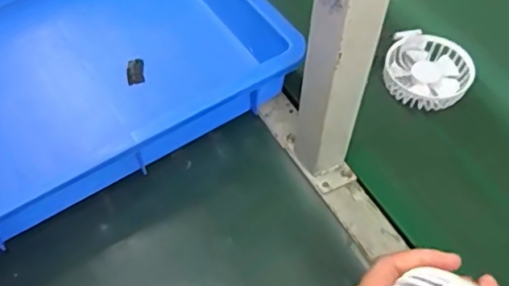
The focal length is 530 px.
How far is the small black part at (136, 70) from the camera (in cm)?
64.8
